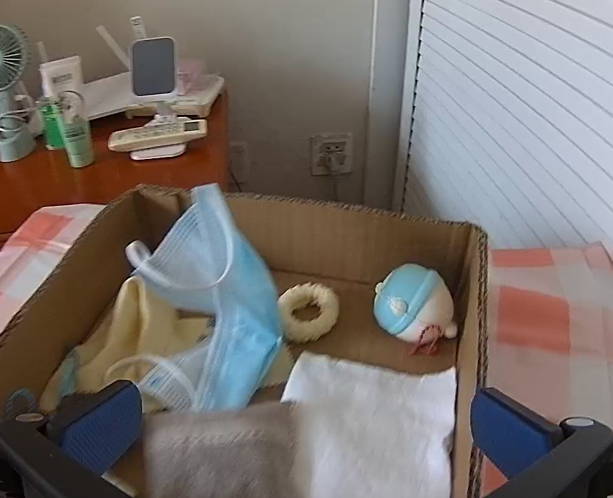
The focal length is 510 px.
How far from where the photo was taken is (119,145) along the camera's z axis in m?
0.654

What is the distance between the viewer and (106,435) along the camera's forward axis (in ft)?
0.339

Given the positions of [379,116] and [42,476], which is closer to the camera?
[42,476]

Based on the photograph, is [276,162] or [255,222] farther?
[276,162]

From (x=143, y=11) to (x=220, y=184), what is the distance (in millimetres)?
417

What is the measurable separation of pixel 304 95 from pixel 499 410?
90.1cm

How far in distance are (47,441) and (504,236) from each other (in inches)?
24.22

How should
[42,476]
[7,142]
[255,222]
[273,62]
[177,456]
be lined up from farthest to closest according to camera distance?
[273,62] > [7,142] > [255,222] > [177,456] > [42,476]

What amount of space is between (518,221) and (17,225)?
1.998 ft

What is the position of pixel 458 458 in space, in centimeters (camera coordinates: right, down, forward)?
(7.0, 9.6, 21.5)

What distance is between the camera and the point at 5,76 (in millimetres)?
638

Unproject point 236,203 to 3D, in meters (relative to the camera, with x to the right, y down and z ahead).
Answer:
(-0.049, -0.032, 0.354)

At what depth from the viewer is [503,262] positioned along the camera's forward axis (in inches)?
16.28

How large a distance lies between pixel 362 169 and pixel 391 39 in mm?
288

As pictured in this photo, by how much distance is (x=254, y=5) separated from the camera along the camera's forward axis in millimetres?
822

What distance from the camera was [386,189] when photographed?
3.505ft

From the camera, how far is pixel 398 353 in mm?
312

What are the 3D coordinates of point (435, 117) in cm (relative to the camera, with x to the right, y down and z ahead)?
(21.1, -21.7, 80.9)

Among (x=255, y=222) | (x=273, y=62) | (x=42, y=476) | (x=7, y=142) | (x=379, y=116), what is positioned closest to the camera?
(x=42, y=476)

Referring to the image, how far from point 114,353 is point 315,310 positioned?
13.5cm

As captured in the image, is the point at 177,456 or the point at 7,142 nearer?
the point at 177,456

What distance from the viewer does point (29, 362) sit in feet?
0.876

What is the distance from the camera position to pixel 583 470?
0.067m
